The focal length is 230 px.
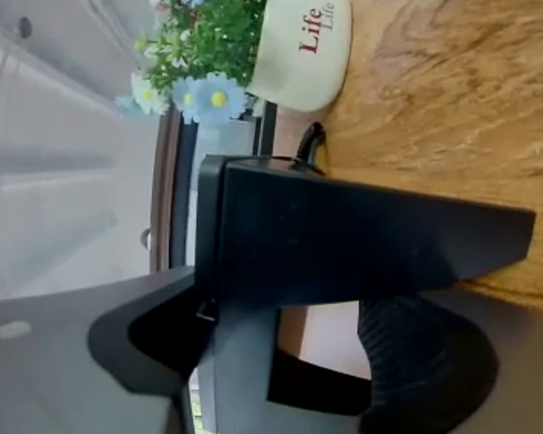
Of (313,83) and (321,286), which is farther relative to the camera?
(313,83)

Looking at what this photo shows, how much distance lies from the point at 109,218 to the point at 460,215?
18.749 feet

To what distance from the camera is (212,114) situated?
0.482ft

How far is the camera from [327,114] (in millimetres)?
204

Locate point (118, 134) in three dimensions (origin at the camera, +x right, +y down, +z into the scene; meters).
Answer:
(-3.323, -1.607, 4.287)

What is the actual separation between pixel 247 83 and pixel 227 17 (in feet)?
0.194

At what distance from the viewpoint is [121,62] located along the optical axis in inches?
144.36

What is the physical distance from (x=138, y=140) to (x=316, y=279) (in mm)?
5481

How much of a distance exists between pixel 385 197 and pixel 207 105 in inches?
5.16

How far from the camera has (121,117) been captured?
4225 millimetres

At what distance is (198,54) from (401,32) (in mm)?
142

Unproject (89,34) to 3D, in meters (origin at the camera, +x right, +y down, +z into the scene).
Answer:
(-3.156, -2.779, 2.526)

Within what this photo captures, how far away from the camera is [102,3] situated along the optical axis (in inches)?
90.93

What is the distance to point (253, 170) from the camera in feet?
0.196

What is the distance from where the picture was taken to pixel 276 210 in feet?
0.204

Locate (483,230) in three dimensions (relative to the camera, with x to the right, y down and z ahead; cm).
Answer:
(7.4, 0.9, 6.5)

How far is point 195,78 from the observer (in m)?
0.146

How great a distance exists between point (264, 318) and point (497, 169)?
0.101 meters

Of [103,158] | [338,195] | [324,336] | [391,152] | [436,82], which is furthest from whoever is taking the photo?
[103,158]

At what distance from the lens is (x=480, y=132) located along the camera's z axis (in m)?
0.070

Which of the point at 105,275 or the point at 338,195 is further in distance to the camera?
the point at 105,275

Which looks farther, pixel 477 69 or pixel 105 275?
pixel 105 275

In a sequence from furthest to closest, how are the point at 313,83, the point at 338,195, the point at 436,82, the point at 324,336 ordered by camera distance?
the point at 324,336 > the point at 313,83 > the point at 436,82 > the point at 338,195
